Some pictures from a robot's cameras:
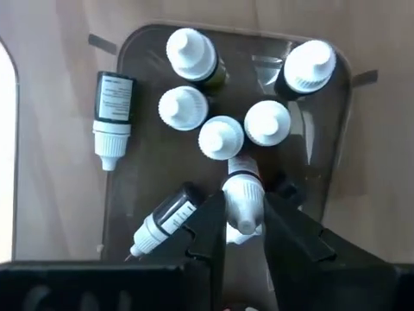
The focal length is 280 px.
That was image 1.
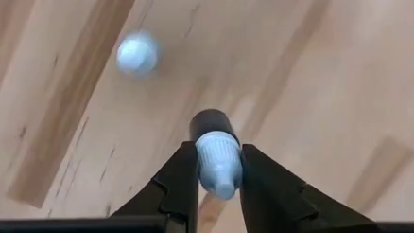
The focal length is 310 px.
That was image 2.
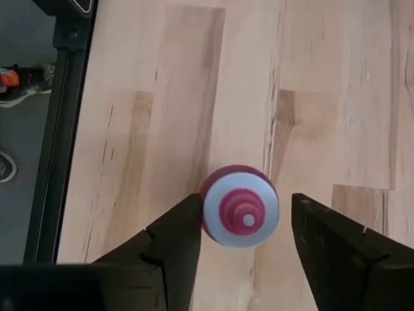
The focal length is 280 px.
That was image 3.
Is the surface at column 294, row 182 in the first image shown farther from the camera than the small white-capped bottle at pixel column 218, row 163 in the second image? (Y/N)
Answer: Y
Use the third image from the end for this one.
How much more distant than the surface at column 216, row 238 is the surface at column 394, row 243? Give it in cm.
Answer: 7.0 cm
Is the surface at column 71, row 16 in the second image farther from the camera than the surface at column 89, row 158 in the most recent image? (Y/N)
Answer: N
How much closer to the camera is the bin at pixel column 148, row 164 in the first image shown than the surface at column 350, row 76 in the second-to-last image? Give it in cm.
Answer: 3.7 cm
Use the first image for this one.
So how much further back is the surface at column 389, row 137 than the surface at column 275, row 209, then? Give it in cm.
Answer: 4.7 cm
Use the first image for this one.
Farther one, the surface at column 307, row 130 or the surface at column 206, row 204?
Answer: the surface at column 307, row 130
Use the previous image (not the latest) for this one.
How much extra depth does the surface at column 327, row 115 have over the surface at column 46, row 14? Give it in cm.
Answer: 4.8 cm
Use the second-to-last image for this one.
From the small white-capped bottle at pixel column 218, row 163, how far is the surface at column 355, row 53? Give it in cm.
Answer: 14.1 cm
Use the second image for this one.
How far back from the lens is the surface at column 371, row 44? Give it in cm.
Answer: 19.1 cm
